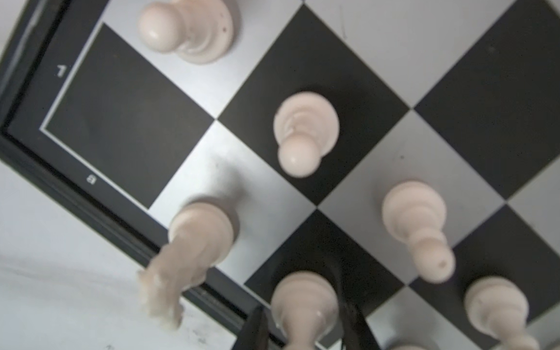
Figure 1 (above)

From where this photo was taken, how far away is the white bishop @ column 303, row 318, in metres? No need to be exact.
About 0.09 m.
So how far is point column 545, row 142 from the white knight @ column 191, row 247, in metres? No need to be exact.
The distance is about 0.09 m.
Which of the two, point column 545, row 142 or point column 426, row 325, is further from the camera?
Probably point column 426, row 325.
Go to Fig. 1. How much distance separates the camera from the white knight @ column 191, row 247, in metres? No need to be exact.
0.08 m or so.
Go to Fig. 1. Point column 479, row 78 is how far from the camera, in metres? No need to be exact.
It's 0.07 m away.
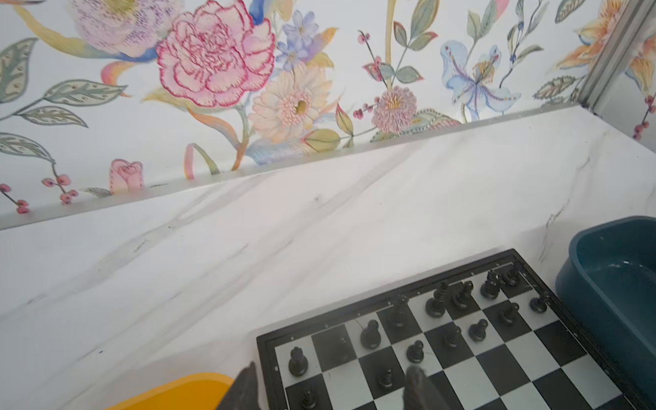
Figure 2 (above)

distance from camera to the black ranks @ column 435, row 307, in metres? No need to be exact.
Estimated at 0.35 m.
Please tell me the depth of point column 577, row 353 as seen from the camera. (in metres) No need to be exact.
It's 0.33 m away.
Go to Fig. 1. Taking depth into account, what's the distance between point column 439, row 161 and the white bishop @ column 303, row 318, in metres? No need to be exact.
My estimate is 0.05 m.
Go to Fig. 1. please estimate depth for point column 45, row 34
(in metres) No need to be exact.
0.08 m.
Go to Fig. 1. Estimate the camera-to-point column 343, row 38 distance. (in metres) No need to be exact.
0.07 m, roughly.
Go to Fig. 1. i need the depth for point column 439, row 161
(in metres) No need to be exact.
Point column 439, row 161 sits about 0.08 m away.
